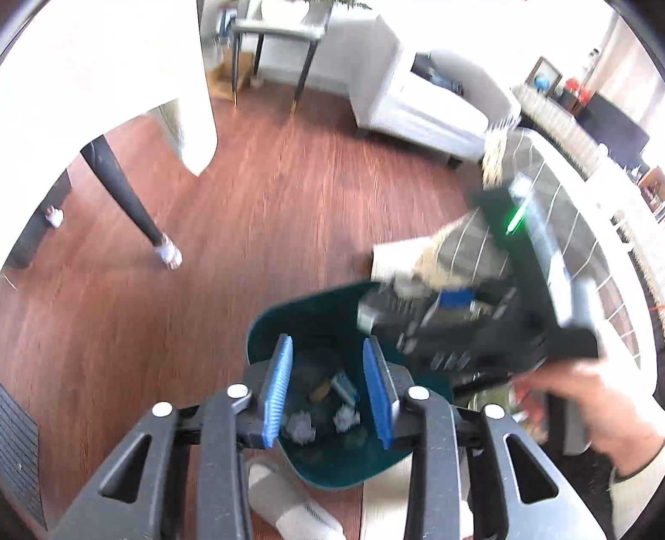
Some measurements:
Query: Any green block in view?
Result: no
